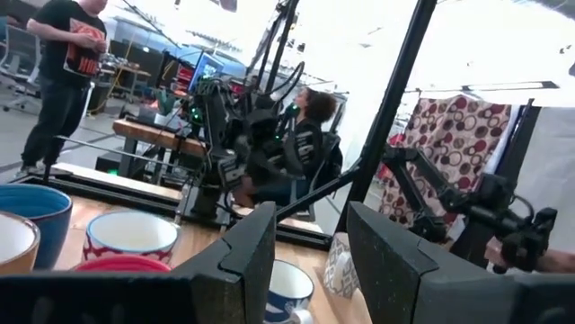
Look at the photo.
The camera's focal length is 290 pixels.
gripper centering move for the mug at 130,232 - Left 6.7 inches, down 4.3 inches
